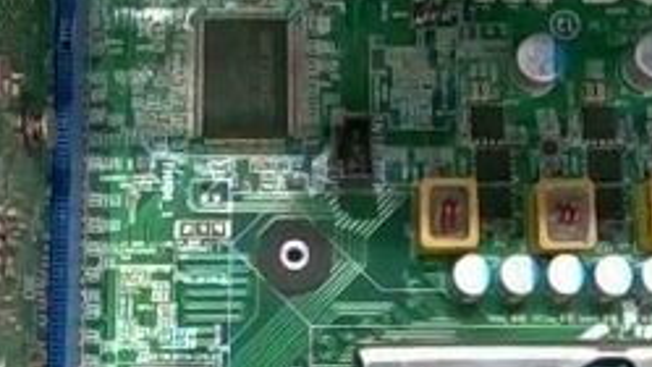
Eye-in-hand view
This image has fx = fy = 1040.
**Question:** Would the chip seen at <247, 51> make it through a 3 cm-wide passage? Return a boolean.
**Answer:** True

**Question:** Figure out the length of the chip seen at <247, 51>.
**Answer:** 2 cm.

